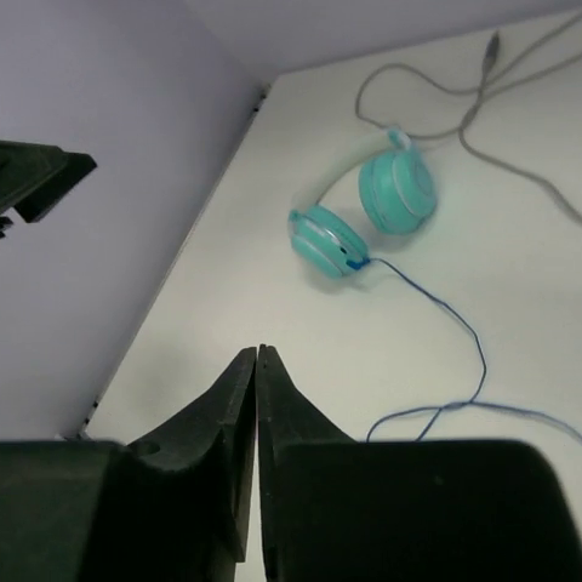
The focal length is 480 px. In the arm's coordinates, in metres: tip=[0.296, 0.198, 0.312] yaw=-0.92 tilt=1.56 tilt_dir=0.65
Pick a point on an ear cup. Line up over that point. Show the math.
Ear cup: pixel (398, 197)
Where the gripper would land: (534, 529)
Offset right in the image ≈ -0.009 m
Offset up in the image ≈ 0.282 m
Image right, in the arm's axes = (cos(yaw), sin(yaw)) = (cos(-0.92), sin(-0.92)) = (0.606, -0.796)
Image up, in the arm's axes = (-sin(yaw), cos(yaw)) = (0.796, 0.606)
Move = offset right · image right + offset up · image up = -0.009 · (0.606, -0.796) + 0.282 · (0.796, 0.606) = (0.219, 0.178) m
Goal = tip + move = (0.296, 0.198) + (0.219, 0.178) = (0.515, 0.376) m
Length of the move = √(0.219² + 0.178²) = 0.282 m
Lined up to begin with (within 0.02 m)? 0.282 ≥ 0.02, so no
